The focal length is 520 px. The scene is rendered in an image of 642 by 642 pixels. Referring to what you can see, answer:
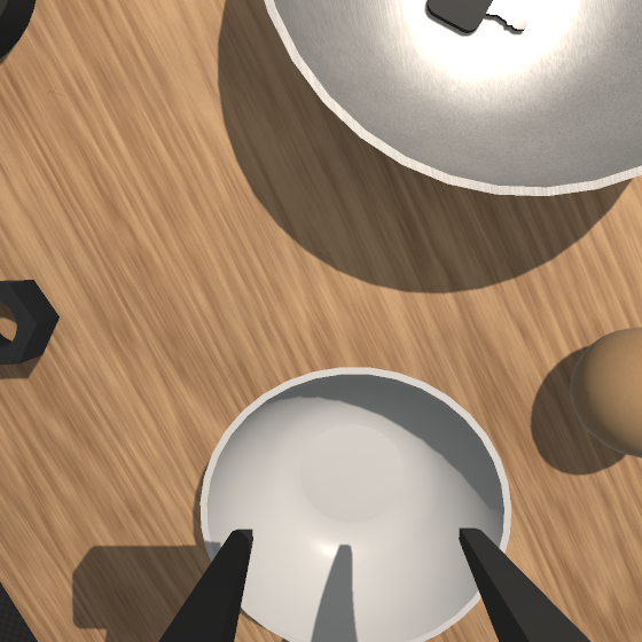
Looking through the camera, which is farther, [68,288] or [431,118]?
[68,288]

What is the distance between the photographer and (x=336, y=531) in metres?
0.269

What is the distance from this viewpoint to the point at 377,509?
26.7 cm

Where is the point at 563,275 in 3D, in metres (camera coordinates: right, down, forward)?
(0.117, -0.022, 0.249)

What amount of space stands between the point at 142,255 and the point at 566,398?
8.77 inches

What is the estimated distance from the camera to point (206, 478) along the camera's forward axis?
0.731ft

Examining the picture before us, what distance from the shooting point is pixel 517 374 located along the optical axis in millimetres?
257

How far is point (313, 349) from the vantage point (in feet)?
0.850

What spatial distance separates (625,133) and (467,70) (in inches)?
2.88

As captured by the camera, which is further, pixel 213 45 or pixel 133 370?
pixel 133 370

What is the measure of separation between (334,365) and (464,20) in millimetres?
167

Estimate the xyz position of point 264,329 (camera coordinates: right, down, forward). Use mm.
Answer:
(-28, 4, 258)

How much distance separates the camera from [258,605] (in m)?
0.235

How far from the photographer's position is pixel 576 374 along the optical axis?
0.758 feet

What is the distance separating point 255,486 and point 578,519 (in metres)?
0.168

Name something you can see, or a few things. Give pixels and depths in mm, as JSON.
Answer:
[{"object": "key", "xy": [474, 14], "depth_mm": 226}, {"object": "nut", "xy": [29, 321], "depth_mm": 241}, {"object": "bowl", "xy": [355, 506], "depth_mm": 267}]

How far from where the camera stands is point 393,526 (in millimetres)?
267

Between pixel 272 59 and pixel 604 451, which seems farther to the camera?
pixel 604 451
